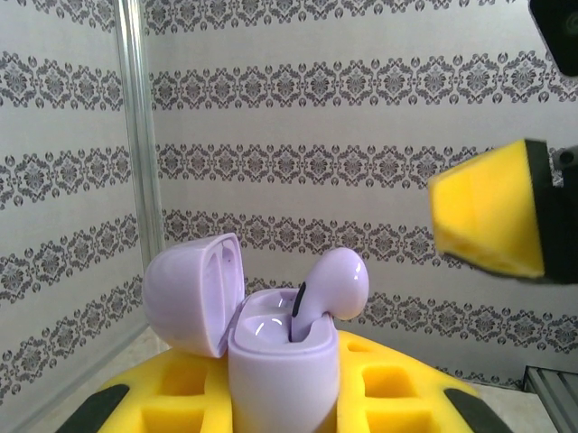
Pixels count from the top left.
Along the camera's viewing axis, the spot at pixel column 66, row 50 is 55.1 centimeters out.
The z-distance from the camera to the case at column 282, row 374 is 5.6 centimeters.
The range from the camera to the spot at pixel column 455, row 229 is 12.6 centimeters.
Of the spot at pixel column 340, row 144 and the spot at pixel column 262, row 306, the shallower in depth is the spot at pixel column 262, row 306.
From the viewpoint of this photo, the spot at pixel column 487, row 18 is 49.8 centimeters away.
